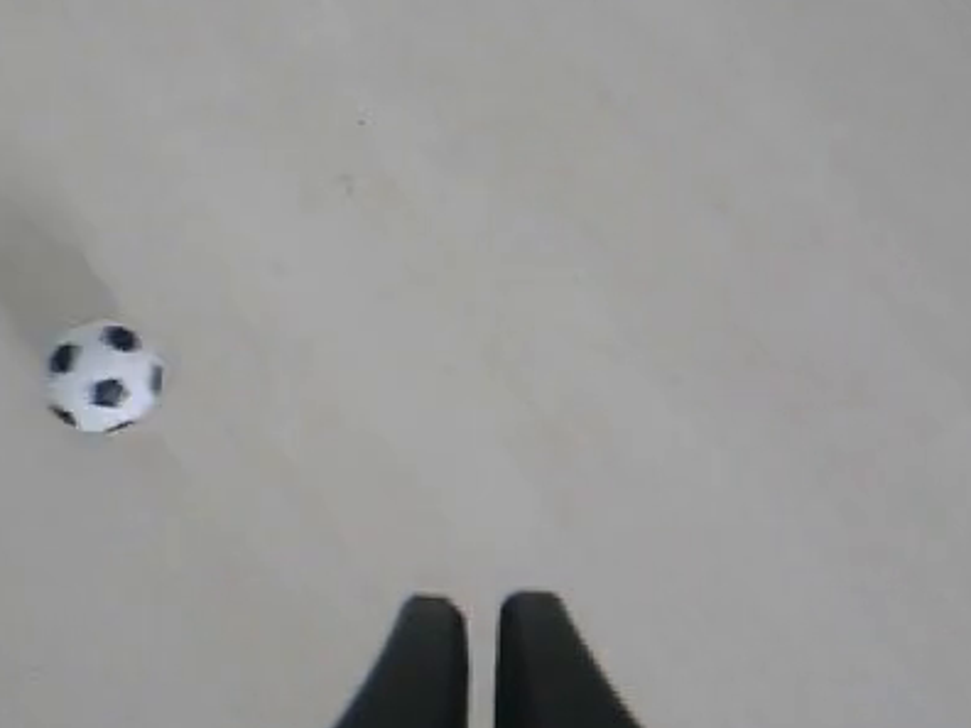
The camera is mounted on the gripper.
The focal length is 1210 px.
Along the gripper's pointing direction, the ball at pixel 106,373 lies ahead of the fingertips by 27.2 centimeters.
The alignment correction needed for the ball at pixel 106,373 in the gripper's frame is 12.3 centimeters to the left and 7.2 centimeters down.
